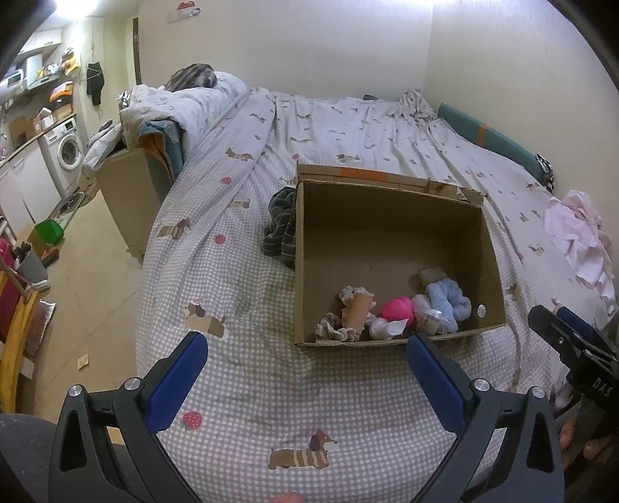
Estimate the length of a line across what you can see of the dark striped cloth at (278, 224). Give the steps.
Actual size ≈ 12.2 cm
Endpoints: (278, 259), (280, 190)
Size in pixels = sqrt((280 - 278)^2 + (259 - 190)^2) = 69 px
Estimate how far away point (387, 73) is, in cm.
126.3
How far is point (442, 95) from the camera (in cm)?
119.6
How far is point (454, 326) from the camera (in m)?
0.29
